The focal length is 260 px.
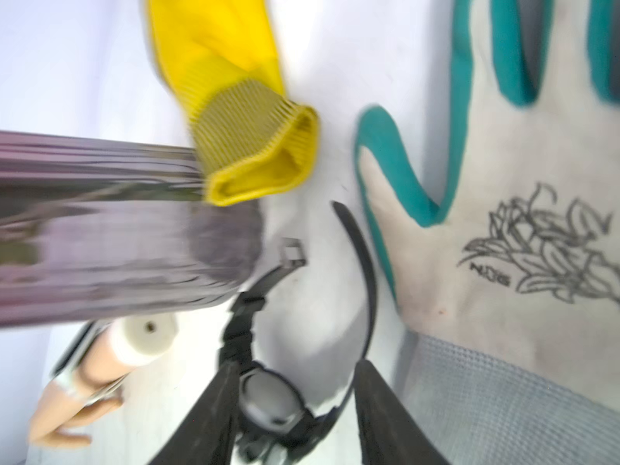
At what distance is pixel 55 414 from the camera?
23.0cm

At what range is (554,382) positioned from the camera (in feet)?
0.293

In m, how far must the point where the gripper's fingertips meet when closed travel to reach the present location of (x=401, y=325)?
0.066

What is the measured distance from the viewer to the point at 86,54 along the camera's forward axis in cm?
31.0

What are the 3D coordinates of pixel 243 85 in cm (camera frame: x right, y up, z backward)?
(-3.8, 7.7, -14.3)

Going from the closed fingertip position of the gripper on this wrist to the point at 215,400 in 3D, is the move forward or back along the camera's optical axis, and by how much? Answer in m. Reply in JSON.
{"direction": "back", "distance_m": 0.023}

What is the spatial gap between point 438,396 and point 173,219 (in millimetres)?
135

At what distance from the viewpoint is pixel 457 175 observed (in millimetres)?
103

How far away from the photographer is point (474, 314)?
0.328 feet

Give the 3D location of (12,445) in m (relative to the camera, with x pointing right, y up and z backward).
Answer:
(-0.665, -0.444, -0.545)

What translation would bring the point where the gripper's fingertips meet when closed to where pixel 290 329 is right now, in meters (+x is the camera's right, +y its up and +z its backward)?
(-0.008, -0.010, -0.076)

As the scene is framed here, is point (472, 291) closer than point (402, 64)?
Yes

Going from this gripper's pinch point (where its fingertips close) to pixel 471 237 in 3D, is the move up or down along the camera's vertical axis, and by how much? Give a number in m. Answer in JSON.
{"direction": "up", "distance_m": 0.047}

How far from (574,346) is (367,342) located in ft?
0.264

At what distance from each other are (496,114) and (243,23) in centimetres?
15.6

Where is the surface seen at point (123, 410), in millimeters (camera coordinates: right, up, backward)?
(-225, -200, -302)

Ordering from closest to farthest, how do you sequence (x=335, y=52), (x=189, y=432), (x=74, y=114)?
(x=189, y=432)
(x=335, y=52)
(x=74, y=114)

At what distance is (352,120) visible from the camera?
0.477 feet

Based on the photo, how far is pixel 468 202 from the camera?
0.333 ft

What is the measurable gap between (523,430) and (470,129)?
0.099 metres

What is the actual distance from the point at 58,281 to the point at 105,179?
4.2cm

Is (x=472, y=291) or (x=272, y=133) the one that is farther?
(x=272, y=133)

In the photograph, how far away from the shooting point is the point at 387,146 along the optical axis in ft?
0.382

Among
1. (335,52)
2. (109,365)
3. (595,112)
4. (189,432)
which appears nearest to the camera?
(189,432)

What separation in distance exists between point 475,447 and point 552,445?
0.023 meters

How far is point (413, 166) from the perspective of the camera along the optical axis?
130 mm

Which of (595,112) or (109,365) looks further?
(109,365)
